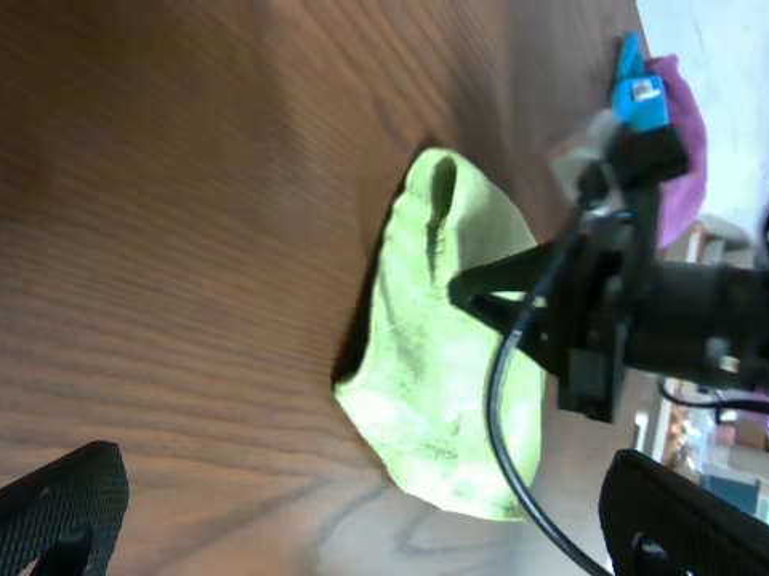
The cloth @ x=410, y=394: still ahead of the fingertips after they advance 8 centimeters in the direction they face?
Yes.
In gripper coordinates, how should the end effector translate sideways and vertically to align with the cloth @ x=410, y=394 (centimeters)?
Right: 3.1 centimeters, down: 12.1 centimeters.
